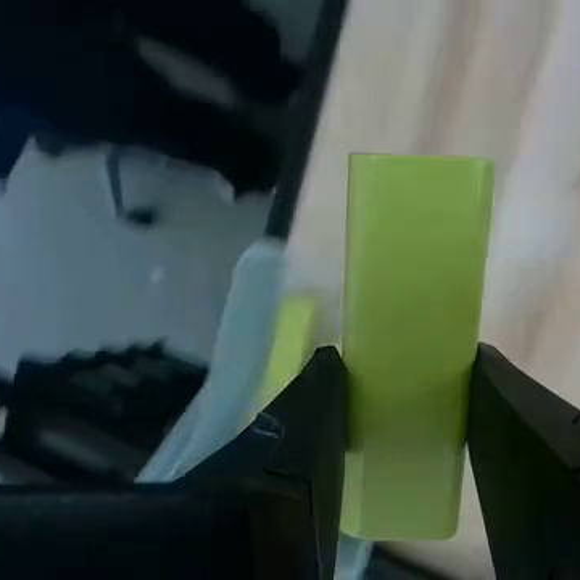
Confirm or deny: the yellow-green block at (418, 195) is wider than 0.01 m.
yes
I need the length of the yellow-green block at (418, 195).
I'd put the yellow-green block at (418, 195) at 0.068 m.
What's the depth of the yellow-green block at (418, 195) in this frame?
Somewhere near 0.084 m.
